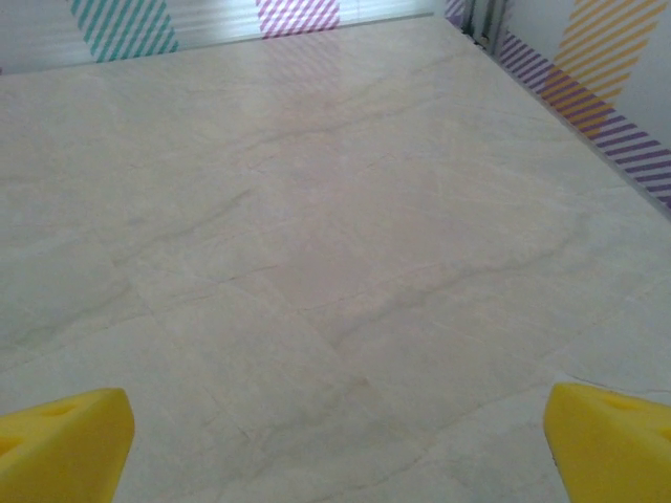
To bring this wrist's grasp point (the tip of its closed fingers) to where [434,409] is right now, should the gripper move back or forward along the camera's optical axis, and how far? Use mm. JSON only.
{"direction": "forward", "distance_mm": 82}

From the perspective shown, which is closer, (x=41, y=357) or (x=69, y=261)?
(x=41, y=357)

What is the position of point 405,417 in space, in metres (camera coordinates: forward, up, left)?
(0.173, -0.070, -0.032)

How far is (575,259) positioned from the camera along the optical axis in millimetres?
225

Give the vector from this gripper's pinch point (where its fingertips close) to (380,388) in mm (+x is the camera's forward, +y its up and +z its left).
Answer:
(89, -25, -20)

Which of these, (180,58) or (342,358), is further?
(180,58)

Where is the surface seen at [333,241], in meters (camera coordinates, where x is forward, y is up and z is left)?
(0.241, 0.007, -0.002)

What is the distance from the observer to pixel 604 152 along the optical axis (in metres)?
0.36

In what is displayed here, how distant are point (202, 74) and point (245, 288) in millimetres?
264

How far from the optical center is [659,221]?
0.790 ft

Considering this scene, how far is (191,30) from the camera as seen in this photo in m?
0.43

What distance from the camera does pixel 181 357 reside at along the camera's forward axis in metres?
0.20

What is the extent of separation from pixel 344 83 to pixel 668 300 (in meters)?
0.28

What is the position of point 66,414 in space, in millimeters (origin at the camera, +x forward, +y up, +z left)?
(77, -31, 50)

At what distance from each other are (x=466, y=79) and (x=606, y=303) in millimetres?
239

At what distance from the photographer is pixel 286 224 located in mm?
251

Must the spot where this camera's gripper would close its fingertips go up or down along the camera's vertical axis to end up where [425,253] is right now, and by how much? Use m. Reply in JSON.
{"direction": "up", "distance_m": 0.035}

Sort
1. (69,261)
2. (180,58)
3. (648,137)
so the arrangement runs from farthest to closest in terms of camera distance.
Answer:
1. (180,58)
2. (648,137)
3. (69,261)

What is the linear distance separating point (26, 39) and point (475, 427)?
1.666ft

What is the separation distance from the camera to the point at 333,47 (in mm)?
416

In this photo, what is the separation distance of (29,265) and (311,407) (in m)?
0.19

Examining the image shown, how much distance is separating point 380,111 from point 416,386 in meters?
0.23

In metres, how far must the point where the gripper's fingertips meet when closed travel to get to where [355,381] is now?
0.10

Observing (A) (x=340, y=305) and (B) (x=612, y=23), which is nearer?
(A) (x=340, y=305)

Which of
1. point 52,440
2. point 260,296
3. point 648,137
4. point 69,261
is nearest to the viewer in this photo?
point 52,440

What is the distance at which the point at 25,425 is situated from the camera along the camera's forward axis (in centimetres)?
7.3

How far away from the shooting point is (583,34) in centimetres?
36.6
